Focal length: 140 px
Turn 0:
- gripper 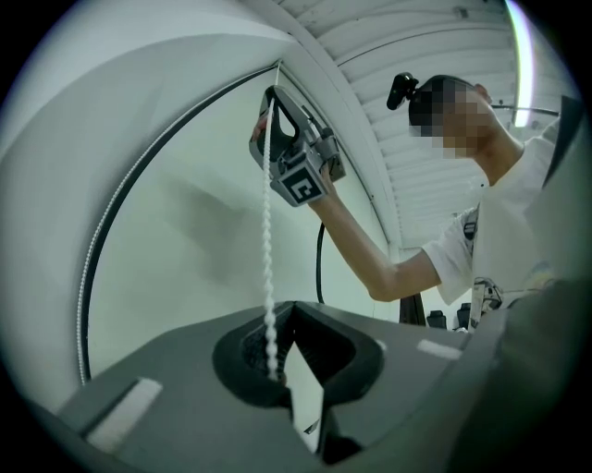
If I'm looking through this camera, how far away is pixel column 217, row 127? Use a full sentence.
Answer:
By my estimate, pixel column 217, row 127 is 28.0cm from the camera.
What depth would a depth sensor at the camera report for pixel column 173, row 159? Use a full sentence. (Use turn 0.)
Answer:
The camera sees pixel column 173, row 159 at a depth of 20.4cm.
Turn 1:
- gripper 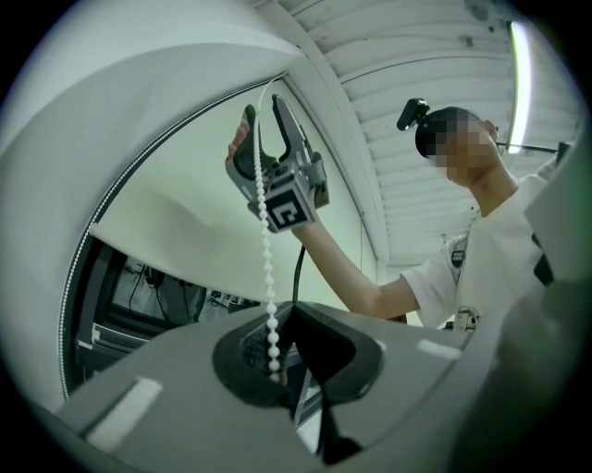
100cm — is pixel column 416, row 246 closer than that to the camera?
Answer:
nope
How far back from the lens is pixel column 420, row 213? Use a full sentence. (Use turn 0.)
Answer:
Along the camera's viewing axis, pixel column 420, row 213 is 202.5cm out.
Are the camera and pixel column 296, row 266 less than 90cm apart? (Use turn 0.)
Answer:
yep
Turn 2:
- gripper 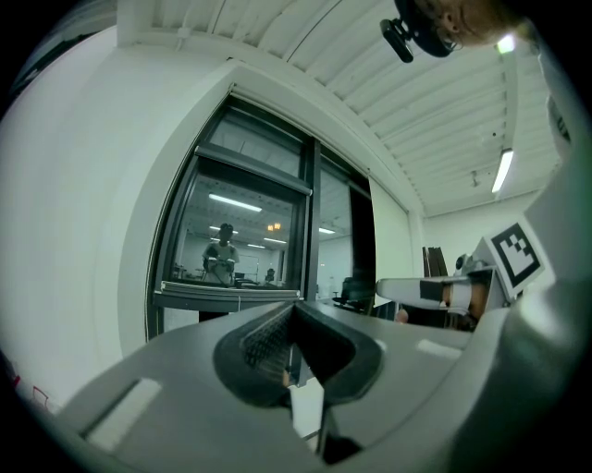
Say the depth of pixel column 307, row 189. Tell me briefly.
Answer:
The depth of pixel column 307, row 189 is 95.3cm.
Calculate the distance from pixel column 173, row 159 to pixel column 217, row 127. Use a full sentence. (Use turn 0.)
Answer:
Pixel column 217, row 127 lies at a distance from pixel column 173, row 159 of about 15.4cm.
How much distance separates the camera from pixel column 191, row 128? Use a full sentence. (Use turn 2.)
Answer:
Along the camera's viewing axis, pixel column 191, row 128 is 47.2cm out.
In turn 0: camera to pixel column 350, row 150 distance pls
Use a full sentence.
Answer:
The distance between the lens and pixel column 350, row 150 is 108.9cm.
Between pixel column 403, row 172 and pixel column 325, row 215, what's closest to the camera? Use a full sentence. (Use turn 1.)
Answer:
Of pixel column 325, row 215 and pixel column 403, row 172, the one nearer the lens is pixel column 325, row 215.
